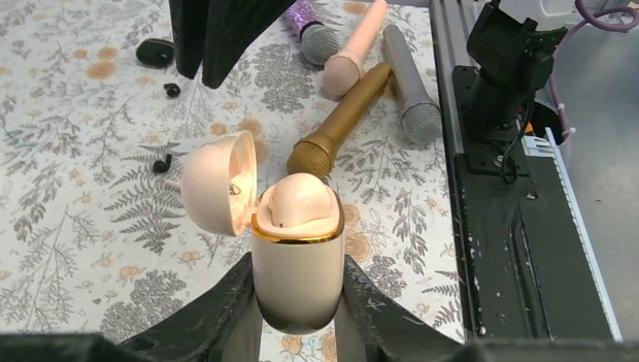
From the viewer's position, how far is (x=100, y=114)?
55.8 centimetres

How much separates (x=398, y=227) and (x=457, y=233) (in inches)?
2.54

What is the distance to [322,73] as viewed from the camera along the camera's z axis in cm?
63.6

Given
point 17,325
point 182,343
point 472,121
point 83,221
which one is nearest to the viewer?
point 182,343

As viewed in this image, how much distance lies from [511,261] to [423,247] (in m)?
0.09

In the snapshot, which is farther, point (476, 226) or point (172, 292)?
point (476, 226)

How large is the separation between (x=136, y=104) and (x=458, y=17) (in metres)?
0.53

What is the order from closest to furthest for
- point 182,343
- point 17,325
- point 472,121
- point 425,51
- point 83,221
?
point 182,343
point 17,325
point 83,221
point 472,121
point 425,51

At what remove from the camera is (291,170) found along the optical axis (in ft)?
1.58

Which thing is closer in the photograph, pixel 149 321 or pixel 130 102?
pixel 149 321

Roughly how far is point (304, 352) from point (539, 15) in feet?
1.26

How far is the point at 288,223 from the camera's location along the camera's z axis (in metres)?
0.10

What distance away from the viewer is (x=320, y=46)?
627 mm

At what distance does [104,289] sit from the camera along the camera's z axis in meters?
0.41

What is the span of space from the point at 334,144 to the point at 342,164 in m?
0.04

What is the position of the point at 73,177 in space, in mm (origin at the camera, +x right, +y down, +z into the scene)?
(-278, -3, 490)

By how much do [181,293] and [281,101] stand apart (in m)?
0.29

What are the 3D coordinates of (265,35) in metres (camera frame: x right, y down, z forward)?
(-0.084, -0.221, 0.689)

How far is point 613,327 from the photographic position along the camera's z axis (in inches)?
16.15

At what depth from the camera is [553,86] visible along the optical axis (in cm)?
62.9

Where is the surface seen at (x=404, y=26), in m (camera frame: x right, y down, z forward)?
(0.135, -0.246, 0.727)

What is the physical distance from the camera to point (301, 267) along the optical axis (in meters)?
0.10

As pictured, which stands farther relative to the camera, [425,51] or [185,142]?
[425,51]
